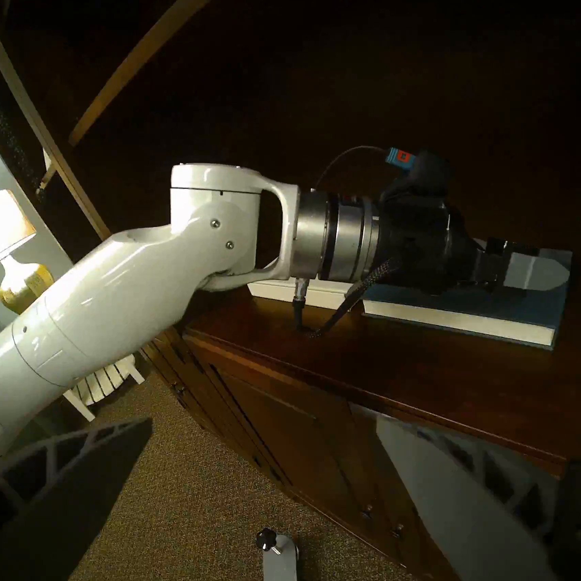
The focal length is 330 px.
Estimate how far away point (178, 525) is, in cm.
120.2
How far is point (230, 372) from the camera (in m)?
0.612
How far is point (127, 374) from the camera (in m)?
2.123
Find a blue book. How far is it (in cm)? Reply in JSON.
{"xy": [520, 315], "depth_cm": 32.2}
